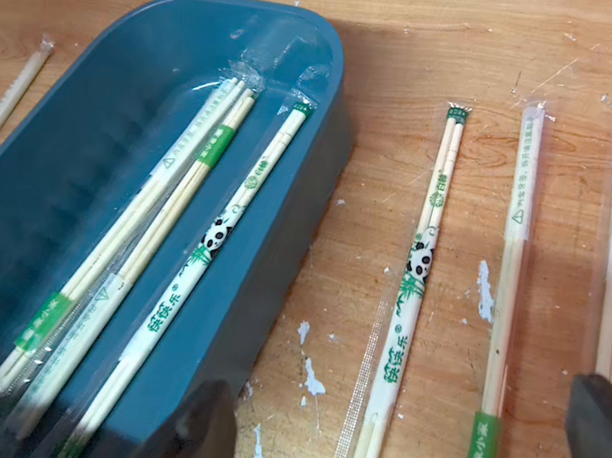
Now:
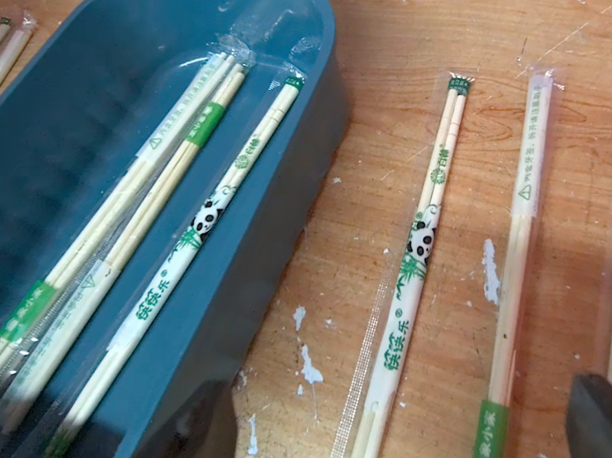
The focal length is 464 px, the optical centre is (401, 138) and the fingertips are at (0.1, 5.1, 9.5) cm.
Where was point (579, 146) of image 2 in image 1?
[568, 174]
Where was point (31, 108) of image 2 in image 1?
[51, 127]
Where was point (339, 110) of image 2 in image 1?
[345, 135]
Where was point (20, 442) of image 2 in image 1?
[33, 448]
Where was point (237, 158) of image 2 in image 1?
[246, 178]
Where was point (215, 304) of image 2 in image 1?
[229, 316]
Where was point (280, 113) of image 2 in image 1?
[288, 136]
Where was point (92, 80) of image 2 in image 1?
[109, 101]
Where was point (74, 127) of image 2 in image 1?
[91, 145]
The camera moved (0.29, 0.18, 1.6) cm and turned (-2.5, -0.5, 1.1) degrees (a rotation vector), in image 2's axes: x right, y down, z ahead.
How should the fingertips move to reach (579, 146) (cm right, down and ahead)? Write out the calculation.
In image 1: (568, 174)
Lens distortion: small
With the camera's turn undone = (568, 174) rotated by (2.5, 0.5, -1.1) degrees = (573, 151)
Shift in x = 573 - 579 = -6 px, too small to triangulate
Depth by eye ≈ 23.2 cm
Right of the camera = (x - centre x) · depth / focal length = (579 - 401) · 23.2 / 464 = 8.9 cm
Down from the camera = (y - centre y) · depth / focal length = (146 - 138) · 23.2 / 464 = 0.4 cm
From the fingertips = (right, down, depth) - fingertips = (8.9, 0.4, 23.2) - (0.1, 5.1, 9.5) = (8.8, -4.7, 13.7) cm
Would the fingertips close on that exact spot? no
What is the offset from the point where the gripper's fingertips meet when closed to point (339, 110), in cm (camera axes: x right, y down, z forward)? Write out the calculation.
In image 1: (345, 135)
Lens distortion: small, but non-square pixels can throw off triangulation
Depth by eye ≈ 24.1 cm
Right of the camera = (x - centre x) · depth / focal length = (339 - 401) · 24.1 / 464 = -3.2 cm
Down from the camera = (y - centre y) · depth / focal length = (110 - 138) · 24.1 / 464 = -1.5 cm
From the fingertips = (right, down, depth) - fingertips = (-3.2, -1.5, 24.1) - (0.1, 5.1, 9.5) = (-3.3, -6.6, 14.6) cm
Would the fingertips close on that exact spot? no
